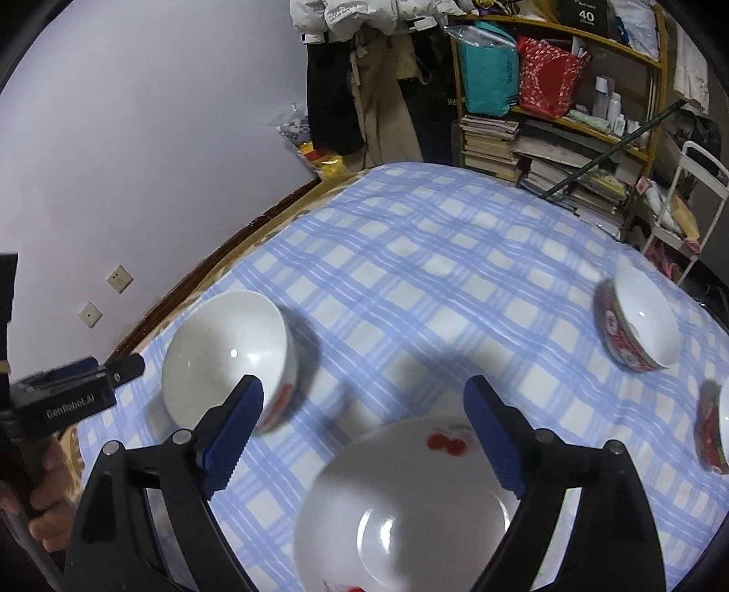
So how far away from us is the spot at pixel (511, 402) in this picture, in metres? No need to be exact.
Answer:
0.19 m
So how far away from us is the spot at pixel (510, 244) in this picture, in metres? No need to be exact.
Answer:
0.30 m
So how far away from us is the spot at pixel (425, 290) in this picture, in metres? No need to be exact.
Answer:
0.27 m
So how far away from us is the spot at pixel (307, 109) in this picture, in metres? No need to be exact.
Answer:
0.90 m
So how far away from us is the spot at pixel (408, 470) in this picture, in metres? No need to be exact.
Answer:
0.17 m
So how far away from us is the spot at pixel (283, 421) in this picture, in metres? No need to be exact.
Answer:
0.22 m
